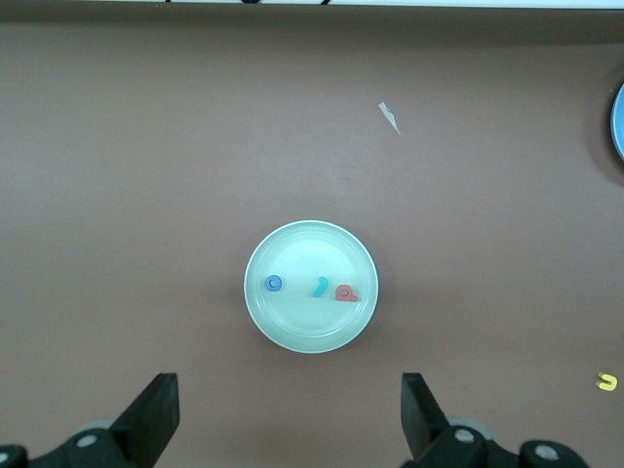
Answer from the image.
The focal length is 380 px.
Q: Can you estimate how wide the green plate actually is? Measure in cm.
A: around 19.7 centimeters
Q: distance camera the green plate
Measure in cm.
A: around 57.5 centimeters
